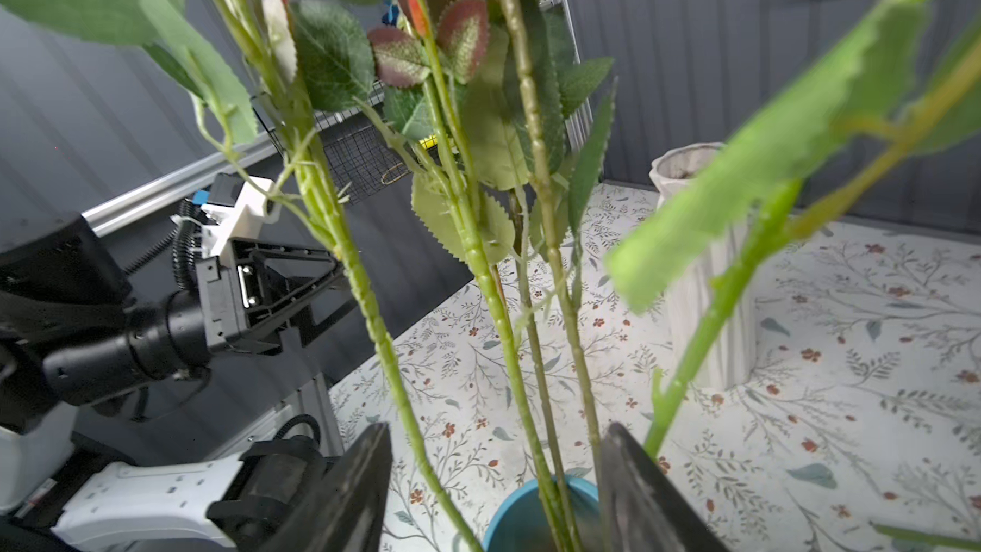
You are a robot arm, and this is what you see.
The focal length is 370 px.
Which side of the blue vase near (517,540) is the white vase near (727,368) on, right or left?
right
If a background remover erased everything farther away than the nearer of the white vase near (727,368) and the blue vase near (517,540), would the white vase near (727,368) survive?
no
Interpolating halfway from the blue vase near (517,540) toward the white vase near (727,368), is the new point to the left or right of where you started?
right
